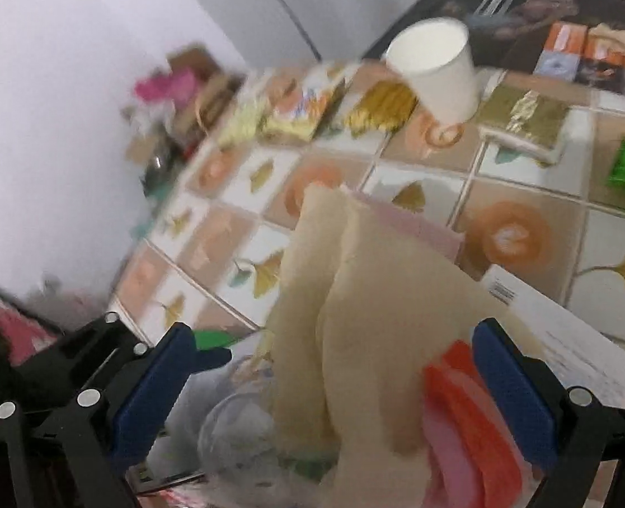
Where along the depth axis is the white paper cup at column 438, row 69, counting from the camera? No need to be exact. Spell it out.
twenty-two centimetres

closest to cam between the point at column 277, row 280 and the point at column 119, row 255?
the point at column 277, row 280

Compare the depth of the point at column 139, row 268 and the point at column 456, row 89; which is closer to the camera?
the point at column 456, row 89

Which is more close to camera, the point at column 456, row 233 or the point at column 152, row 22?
the point at column 456, row 233

